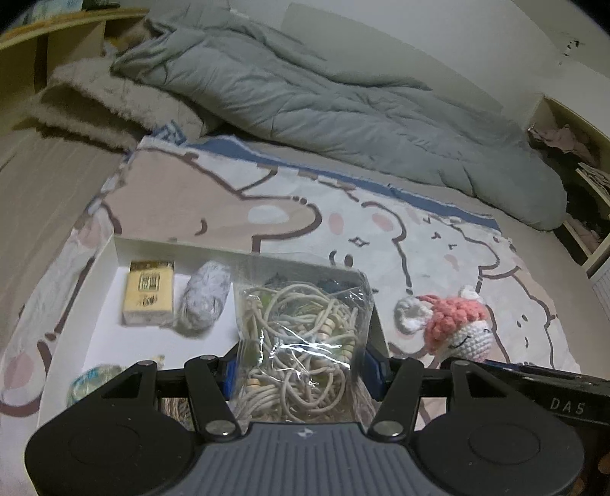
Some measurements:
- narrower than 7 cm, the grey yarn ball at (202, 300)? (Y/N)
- Y.
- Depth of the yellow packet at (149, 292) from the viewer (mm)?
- 265 mm.
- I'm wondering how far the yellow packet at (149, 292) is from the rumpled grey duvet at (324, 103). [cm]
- 64.4 cm.
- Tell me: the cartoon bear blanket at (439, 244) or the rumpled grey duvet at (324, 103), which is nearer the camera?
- The cartoon bear blanket.
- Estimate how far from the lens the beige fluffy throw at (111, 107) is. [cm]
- 39.5 cm.
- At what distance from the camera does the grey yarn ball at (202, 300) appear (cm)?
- 26.4 cm.
